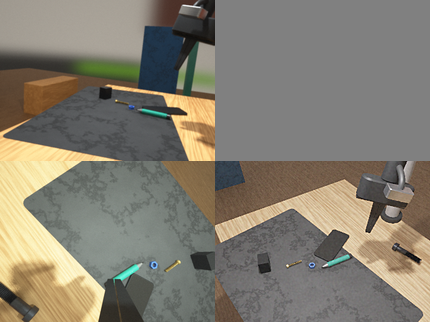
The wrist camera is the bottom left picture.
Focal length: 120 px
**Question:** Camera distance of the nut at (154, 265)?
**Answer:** About 33.9 centimetres.

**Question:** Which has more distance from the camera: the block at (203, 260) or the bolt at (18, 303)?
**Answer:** The block.

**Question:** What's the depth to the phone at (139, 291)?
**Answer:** About 31.6 centimetres.

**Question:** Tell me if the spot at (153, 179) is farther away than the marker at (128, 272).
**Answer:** Yep.

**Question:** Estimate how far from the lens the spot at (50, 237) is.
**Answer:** About 28.7 centimetres.

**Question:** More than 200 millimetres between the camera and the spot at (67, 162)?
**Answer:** Yep.

